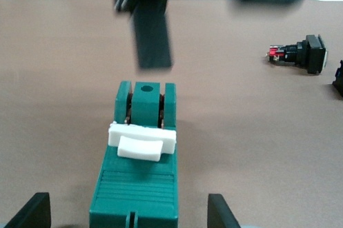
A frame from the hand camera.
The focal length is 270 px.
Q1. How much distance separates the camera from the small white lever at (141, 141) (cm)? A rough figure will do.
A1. Around 16cm.

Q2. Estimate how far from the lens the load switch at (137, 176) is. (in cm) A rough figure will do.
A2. Estimated at 14cm.

